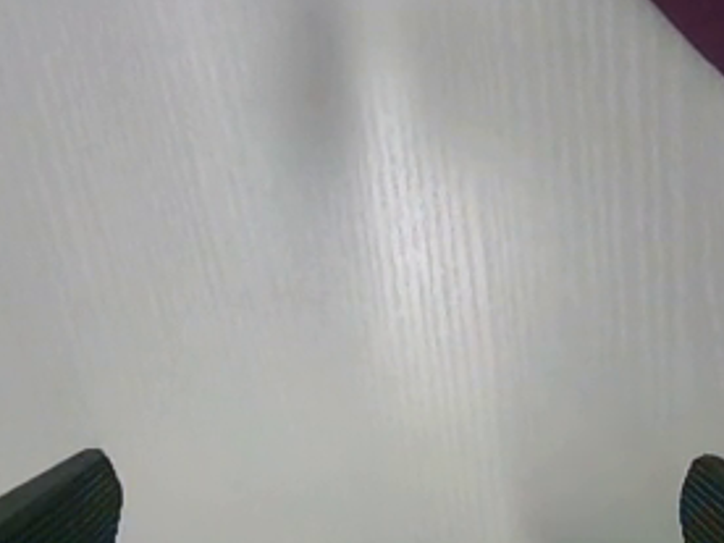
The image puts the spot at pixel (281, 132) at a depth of 285 millimeters.
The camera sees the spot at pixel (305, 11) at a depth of 273 millimeters.
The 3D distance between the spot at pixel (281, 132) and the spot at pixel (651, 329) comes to 118 millimeters.
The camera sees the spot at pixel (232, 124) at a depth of 287 millimeters.
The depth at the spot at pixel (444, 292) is 295 millimeters.
